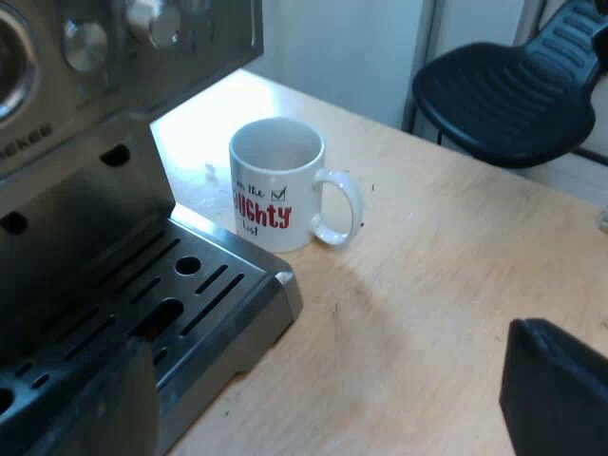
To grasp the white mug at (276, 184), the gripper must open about 100 millimeters.
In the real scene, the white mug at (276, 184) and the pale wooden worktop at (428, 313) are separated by 164 millimeters, point to point.
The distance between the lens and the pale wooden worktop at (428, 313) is 477 millimeters.
